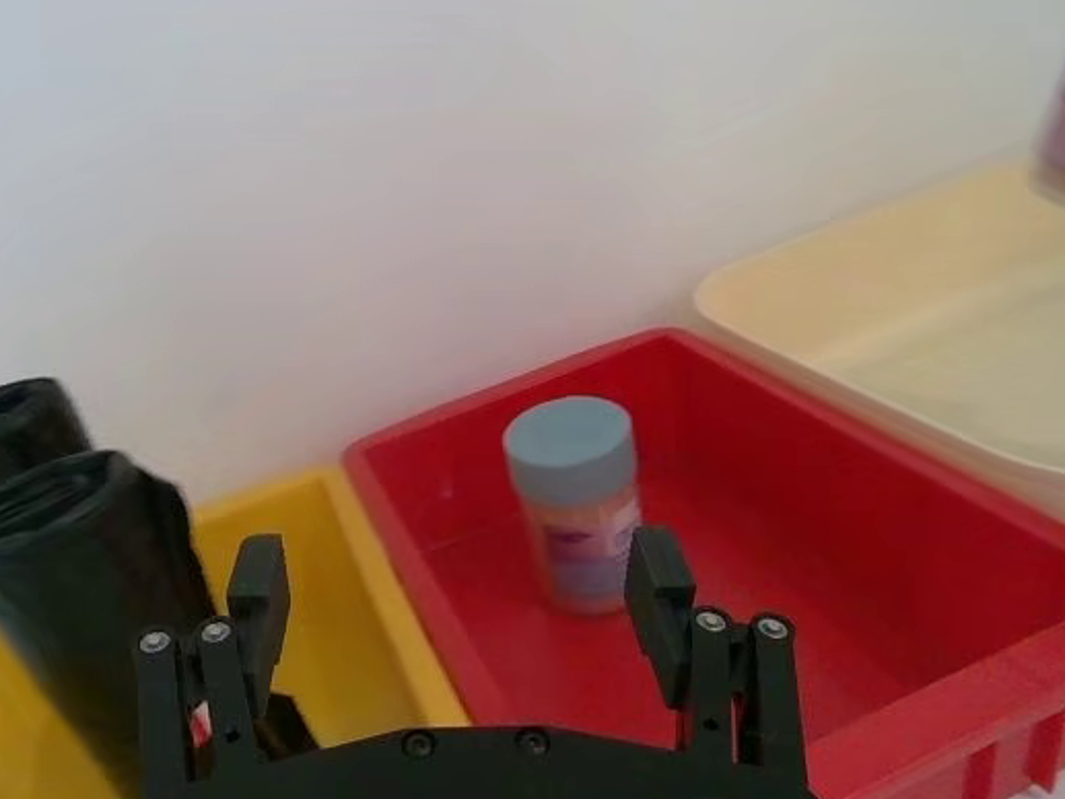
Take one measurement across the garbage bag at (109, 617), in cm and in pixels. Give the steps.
Physical size ≈ 4.8 cm
Opposite edges: (36, 672), (195, 554)
Size in the image = √((195 − 36)² + (672 − 554)²) = 198 px
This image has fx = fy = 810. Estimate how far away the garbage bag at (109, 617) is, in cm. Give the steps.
Depth = focal length × physical size ÷ size in the image = 810 × 4.8 ÷ 198 = 19.6 cm
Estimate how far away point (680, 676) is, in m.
0.140
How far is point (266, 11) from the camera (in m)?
0.323
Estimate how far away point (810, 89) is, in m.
0.432
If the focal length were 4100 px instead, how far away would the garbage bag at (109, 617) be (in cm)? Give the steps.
Depth = focal length × physical size ÷ size in the image = 4100 × 4.8 ÷ 198 = 99.4 cm
